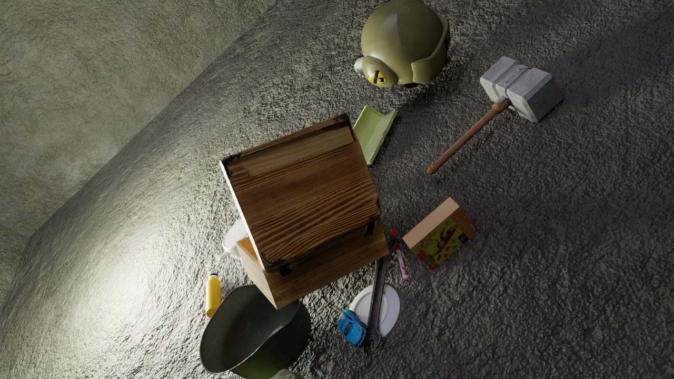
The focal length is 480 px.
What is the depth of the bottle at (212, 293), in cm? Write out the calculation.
Edge pixels: (212, 273), (211, 317)
Physical span parallel to the image plane ≈ 12.6 cm
Apparent span = √((212 − 211)² + (317 − 273)²) = 44 px
Distance = focal length × physical span / apparent span = 480 × 12.6 / 44 = 137.5 cm
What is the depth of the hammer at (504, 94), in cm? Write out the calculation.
Edge pixels: (430, 164), (562, 98)
Physical span parallel to the image plane ≈ 33.3 cm
Apparent span = √((562 − 430)² + (164 − 98)²) = 148 px
Distance = focal length × physical span / apparent span = 480 × 33.3 / 148 = 108.0 cm
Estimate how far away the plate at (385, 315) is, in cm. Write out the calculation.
Edge pixels: (356, 295), (395, 324)
Physical span parallel to the image plane ≈ 10.2 cm
Apparent span = √((395 − 356)² + (324 − 295)²) = 49 px
Distance = focal length × physical span / apparent span = 480 × 10.2 / 49 = 99.9 cm
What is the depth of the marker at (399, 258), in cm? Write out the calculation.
Edge pixels: (393, 229), (406, 281)
Physical span parallel to the image plane ≈ 11.8 cm
Apparent span = √((406 − 393)² + (281 − 229)²) = 54 px
Distance = focal length × physical span / apparent span = 480 × 11.8 / 54 = 104.9 cm
